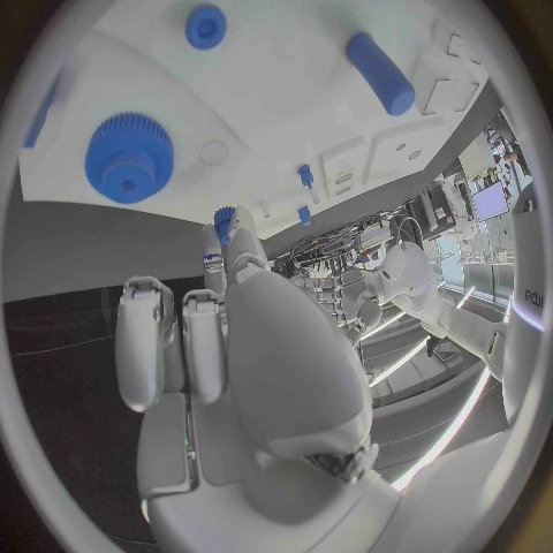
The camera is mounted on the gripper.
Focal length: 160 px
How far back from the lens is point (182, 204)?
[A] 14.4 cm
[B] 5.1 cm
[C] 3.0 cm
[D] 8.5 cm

[A] 14.4 cm

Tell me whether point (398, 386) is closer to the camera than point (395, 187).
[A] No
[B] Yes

[A] No

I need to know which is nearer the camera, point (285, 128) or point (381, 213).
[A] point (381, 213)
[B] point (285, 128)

[B] point (285, 128)

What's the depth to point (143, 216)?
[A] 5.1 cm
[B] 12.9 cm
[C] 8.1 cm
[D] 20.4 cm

[B] 12.9 cm

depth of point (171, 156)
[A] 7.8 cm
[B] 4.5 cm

[A] 7.8 cm

